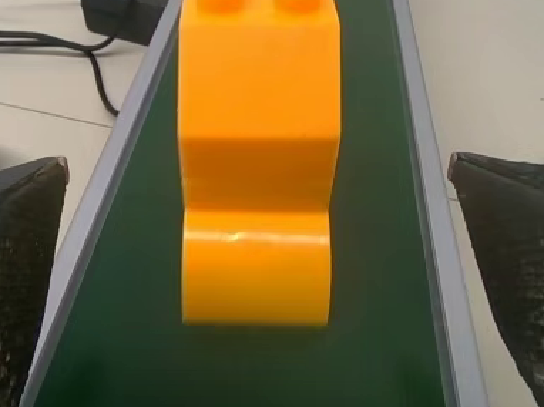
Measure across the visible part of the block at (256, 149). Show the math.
True size ≈ 2.9 cm
Opposite edges: (180, 149), (338, 149)
Apparent size = 338 − 180 = 158 px
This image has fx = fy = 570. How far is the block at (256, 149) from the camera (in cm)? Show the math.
Distance from the camera = focal length × true size / apparent size = 570 × 2.9 / 158 = 10.5 cm
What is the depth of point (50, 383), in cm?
11.5
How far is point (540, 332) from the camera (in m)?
0.074
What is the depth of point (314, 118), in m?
0.102
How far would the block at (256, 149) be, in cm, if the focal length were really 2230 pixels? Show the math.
Distance from the camera = focal length × true size / apparent size = 2230 × 2.9 / 158 = 40.9 cm
